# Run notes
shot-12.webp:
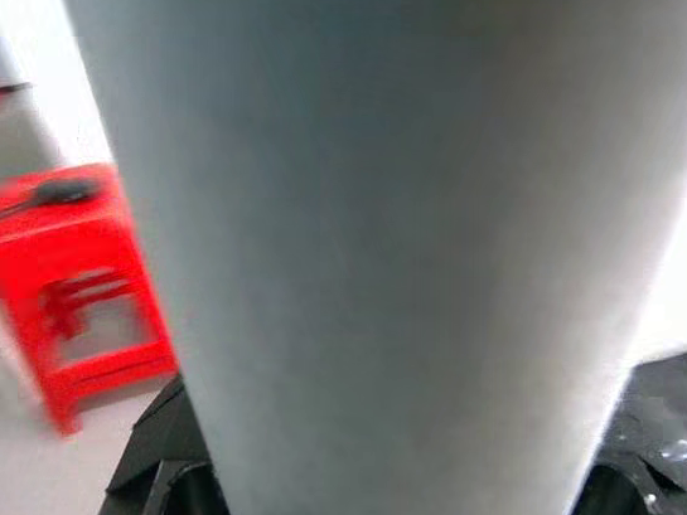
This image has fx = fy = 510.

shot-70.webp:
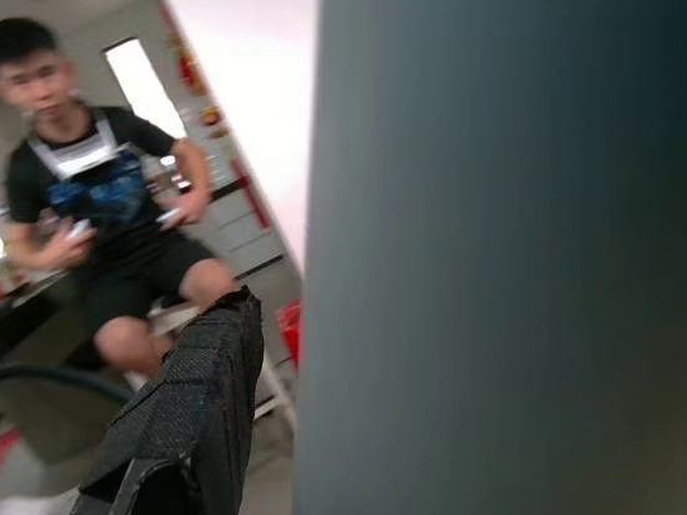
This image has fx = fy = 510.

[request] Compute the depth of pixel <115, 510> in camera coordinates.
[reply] 2.2 in
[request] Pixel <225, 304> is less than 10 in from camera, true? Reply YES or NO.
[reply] YES
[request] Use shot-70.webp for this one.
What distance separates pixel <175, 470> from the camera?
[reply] 2.3 in
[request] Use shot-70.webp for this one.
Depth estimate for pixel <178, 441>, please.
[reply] 2.4 in
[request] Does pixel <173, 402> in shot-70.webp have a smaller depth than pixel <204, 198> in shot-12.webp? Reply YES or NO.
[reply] NO
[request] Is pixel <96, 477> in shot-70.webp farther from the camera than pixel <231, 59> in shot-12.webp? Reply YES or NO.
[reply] YES
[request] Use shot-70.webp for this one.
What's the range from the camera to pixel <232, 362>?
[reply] 3.1 in
